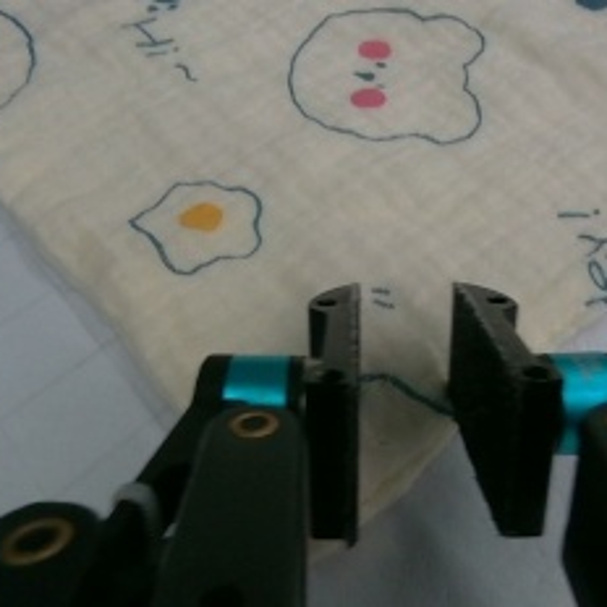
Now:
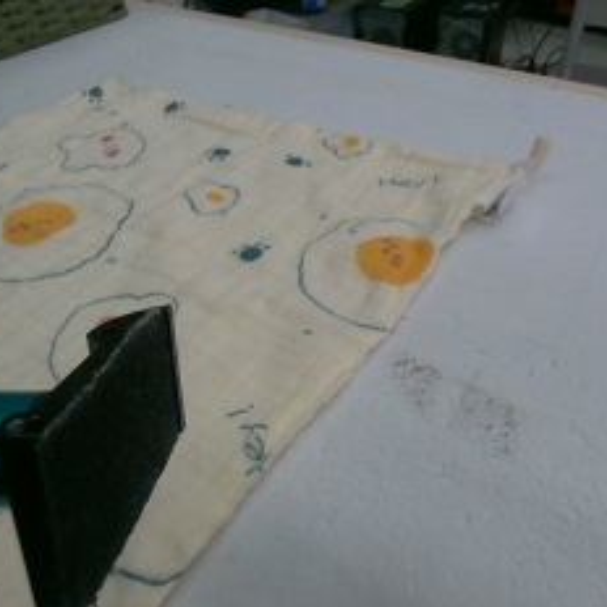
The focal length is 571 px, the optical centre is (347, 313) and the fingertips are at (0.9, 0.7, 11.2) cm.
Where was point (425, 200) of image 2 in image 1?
out of view
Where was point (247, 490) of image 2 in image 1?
[581, 326]
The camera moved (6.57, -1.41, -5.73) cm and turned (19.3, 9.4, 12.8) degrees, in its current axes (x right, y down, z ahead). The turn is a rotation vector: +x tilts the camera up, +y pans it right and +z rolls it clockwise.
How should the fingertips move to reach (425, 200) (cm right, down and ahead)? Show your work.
Match in image 1: out of view, so can't triangulate
Depth ≈ 29.1 cm
Right of the camera = (x − centre x) × depth ÷ focal length = (425 − 347) × 29.1 ÷ 571 = 4.0 cm
Down from the camera = (y − centre y) × depth ÷ focal length = (200 − 313) × 29.1 ÷ 571 = -5.8 cm
From the fingertips = (right, down, depth) − fingertips = (4.0, -5.8, 29.1) − (0.9, 0.7, 11.2) = (3.1, -6.5, 17.9) cm
Would closing now pinch that exact spot? no
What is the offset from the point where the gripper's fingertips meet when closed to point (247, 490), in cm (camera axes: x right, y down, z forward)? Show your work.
Match in image 1: (581, 326)
Lens distortion: small
Without the rotation = (581, 326) rotated by (-19.3, -9.4, -12.8) degrees = (505, 477)
Parallax in x = 505 − 247 = 258 px
Pixels from centre = 505 − 347 = 158 px
Depth = (focal length × move right − pixels from centre × move ahead) ÷ parallax = (571 × 6.57 − 158 × (-5.73)) ÷ 258 = (3751.47 − (-905.34)) ÷ 258 = 4656.81 ÷ 258 = 18.0 cm
Right of the camera = (x − centre x) × depth ÷ focal length = (247 − 347) × 18.0 ÷ 571 = -3.2 cm
Down from the camera = (y − centre y) × depth ÷ focal length = (490 − 313) × 18.0 ÷ 571 = 5.6 cm
From the fingertips = (right, down, depth) − fingertips = (-3.2, 5.6, 18.0) − (0.9, 0.7, 11.2) = (-4.1, 4.9, 6.8) cm
Would closing now pinch that exact spot? no
